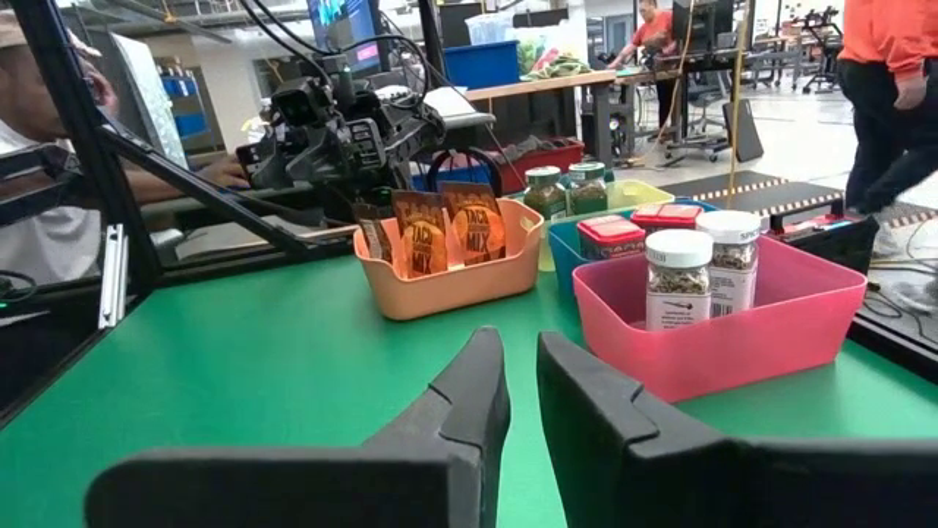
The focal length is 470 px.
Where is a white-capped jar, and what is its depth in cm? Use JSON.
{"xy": [679, 248], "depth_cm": 33.1}
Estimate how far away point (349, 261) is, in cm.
74.0
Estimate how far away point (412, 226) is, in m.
0.533
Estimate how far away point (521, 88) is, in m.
2.712
